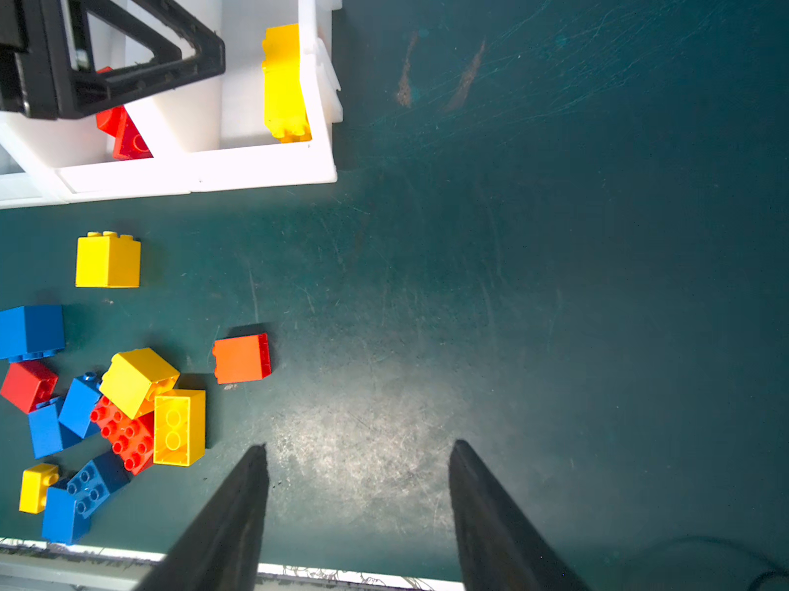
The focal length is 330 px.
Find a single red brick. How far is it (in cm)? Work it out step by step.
Pixel: (239, 359)
Opposite edges: (216, 361), (270, 355)
Size in pixels = √((270 - 216)² + (361 - 355)²) = 54 px
Real size ≈ 4.2 cm
Depth = focal length × real size / size in pixels = 330 × 4.2 / 54 = 25.7 cm
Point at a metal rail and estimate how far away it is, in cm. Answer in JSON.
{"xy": [28, 554], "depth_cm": 30.2}
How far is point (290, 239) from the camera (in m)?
0.271
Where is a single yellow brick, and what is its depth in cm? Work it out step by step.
Pixel: (108, 260)
Opposite edges: (107, 287), (108, 231)
Size in pixels = √((108 - 107)² + (287 - 231)²) = 56 px
Real size ≈ 4.3 cm
Depth = focal length × real size / size in pixels = 330 × 4.3 / 56 = 25.3 cm
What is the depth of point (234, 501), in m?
0.073
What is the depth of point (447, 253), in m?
0.245
